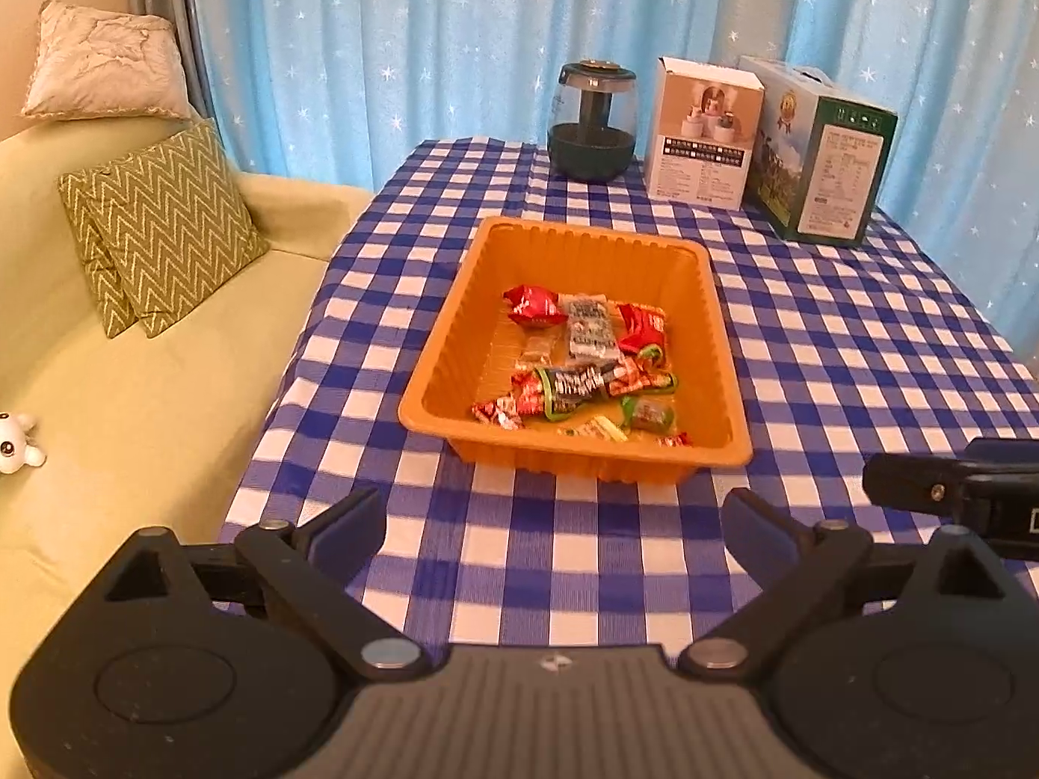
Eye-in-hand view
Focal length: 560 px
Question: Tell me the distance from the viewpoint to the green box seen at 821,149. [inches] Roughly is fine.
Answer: Around 23 in.

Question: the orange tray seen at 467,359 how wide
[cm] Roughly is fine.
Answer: Around 21 cm.

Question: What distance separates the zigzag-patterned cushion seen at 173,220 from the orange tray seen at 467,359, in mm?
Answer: Around 938 mm.

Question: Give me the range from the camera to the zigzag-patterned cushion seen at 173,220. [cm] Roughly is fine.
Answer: Around 94 cm.

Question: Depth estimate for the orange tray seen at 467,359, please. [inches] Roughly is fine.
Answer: Around 17 in.

